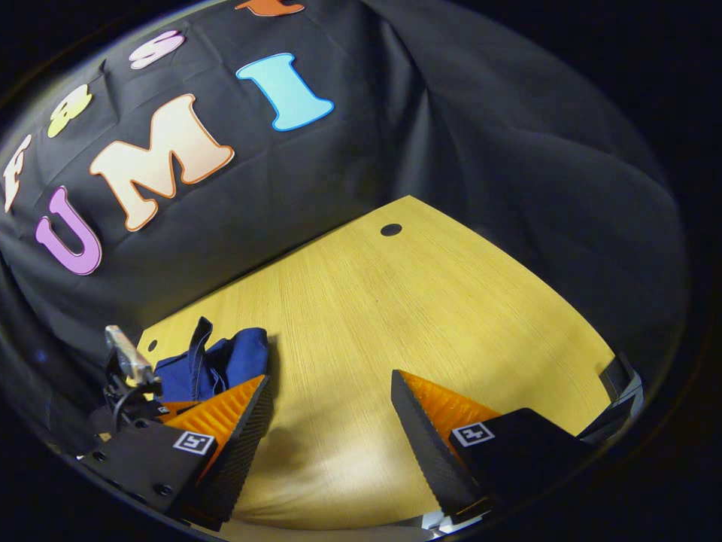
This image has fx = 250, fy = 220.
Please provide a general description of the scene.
A wide-angle view shows two gripper fingers reaching over a light wooden table, with a bunched piece of dark blue fabric near the left finger. Dark cloth surrounds the table, and colourful cut-out letters are attached to it at the upper left.
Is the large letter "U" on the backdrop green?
No, the large letter "U" is purple.
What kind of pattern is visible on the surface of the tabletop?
A fine wood grain
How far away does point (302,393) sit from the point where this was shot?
33.8 centimetres.
